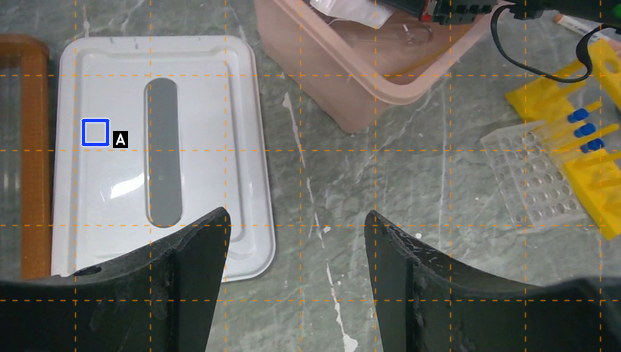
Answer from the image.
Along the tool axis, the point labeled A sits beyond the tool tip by 6.5 in.
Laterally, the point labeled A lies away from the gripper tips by 8.8 in left.
